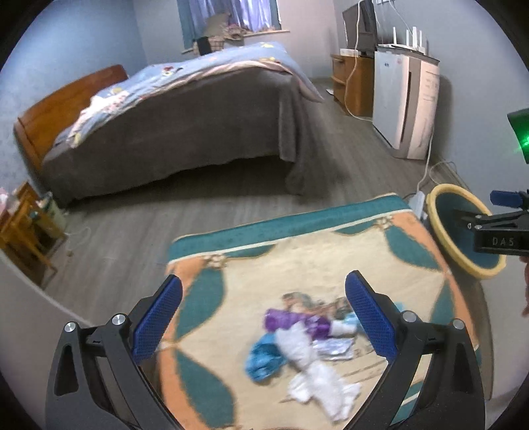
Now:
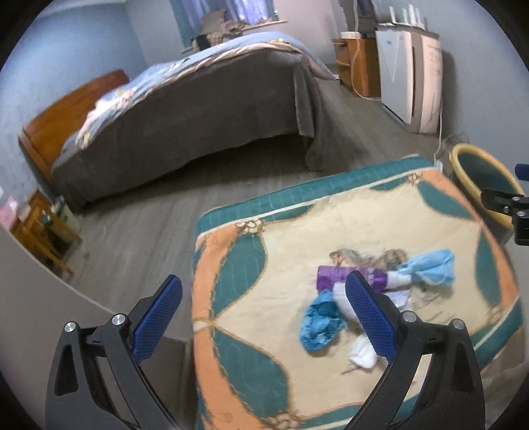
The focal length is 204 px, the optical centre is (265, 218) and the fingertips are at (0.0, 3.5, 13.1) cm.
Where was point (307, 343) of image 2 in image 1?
[251, 374]
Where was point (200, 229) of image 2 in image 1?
[171, 255]
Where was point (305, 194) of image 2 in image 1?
[270, 232]
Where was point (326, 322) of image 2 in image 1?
[268, 359]
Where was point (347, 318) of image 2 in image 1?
[288, 358]
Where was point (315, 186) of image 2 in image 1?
[281, 224]
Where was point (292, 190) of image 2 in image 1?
[258, 227]
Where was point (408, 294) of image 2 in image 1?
[352, 342]
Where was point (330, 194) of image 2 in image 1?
[293, 236]
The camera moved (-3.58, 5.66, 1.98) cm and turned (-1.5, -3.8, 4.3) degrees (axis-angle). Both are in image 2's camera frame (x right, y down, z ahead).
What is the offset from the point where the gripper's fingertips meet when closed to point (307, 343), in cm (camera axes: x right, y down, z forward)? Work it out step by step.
In image 1: (251, 374)
Lens distortion: too large to triangulate
Estimated depth: about 18.9 cm
Right of the camera: about 4.7 cm
Down from the camera: about 13.7 cm
Offset = (right, down, depth) - fingertips = (4.7, 13.7, 18.9) - (0.0, 3.5, 13.1) = (4.7, 10.2, 5.8) cm
Would closing now pinch that exact spot? no
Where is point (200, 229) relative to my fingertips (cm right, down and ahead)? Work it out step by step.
In image 1: (171, 255)
Lens distortion: too large to triangulate
Estimated depth: about 36.6 cm
Right of the camera: about -11.9 cm
Down from the camera: about 2.0 cm
Offset = (right, down, depth) - fingertips = (-11.9, 2.0, 36.6) - (0.0, 3.5, 13.1) = (-11.9, -1.5, 23.5) cm
Would closing now pinch that exact spot? no
